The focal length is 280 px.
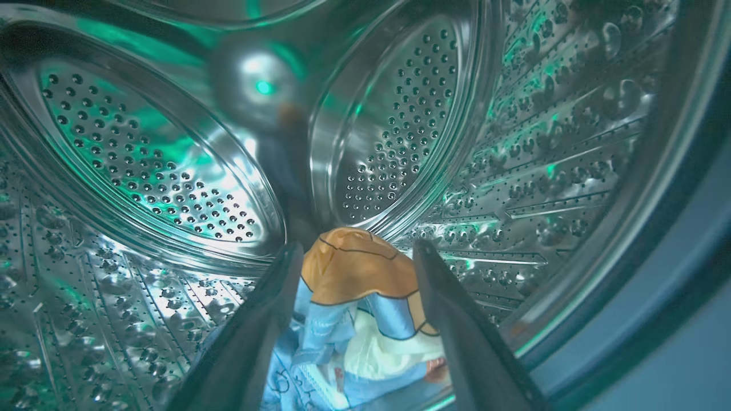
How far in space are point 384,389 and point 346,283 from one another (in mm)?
67

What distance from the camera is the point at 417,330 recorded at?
144 millimetres

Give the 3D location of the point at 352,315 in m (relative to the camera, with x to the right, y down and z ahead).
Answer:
(-0.008, 0.065, 0.156)

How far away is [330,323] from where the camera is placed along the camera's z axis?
0.152 m

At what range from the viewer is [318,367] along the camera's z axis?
0.165 m

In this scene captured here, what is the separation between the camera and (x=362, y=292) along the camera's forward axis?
14.5cm

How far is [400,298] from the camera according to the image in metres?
0.142

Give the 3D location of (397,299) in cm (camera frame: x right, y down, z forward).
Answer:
(1.6, 5.1, 14.2)

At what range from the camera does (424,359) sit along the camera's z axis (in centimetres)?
15.1

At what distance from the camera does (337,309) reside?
149 millimetres

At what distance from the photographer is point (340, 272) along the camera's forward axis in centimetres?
16.0

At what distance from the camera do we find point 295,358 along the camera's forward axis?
0.170m

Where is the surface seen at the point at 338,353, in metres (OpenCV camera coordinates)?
(-0.016, 0.090, 0.161)
